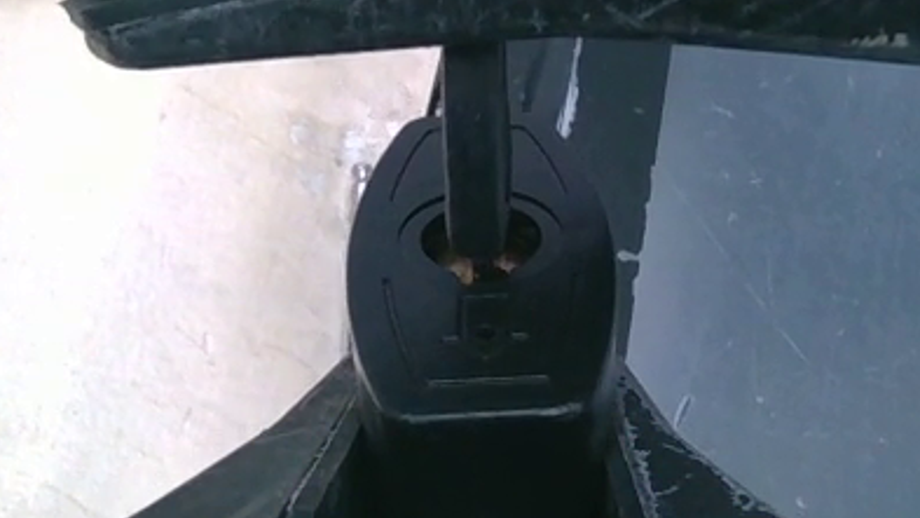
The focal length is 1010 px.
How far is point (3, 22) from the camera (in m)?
0.411
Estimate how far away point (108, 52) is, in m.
0.079
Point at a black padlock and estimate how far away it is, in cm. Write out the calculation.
Pixel: (478, 338)
Edge pixels: (361, 405), (612, 405)
Size in pixels = 612 - 361 = 251 px
Physical size: about 2.4 cm
Depth = focal length * physical size / size in pixels = 1010 * 2.4 / 251 = 9.7 cm
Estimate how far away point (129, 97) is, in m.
0.421
